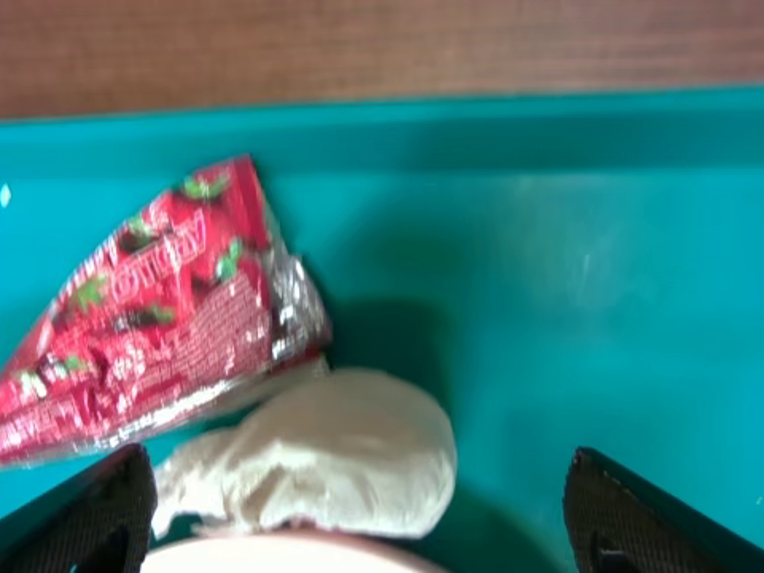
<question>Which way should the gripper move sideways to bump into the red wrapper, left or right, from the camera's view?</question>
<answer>left</answer>
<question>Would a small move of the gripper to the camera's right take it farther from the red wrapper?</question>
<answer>yes</answer>
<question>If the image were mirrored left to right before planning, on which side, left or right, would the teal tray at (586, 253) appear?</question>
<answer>left</answer>
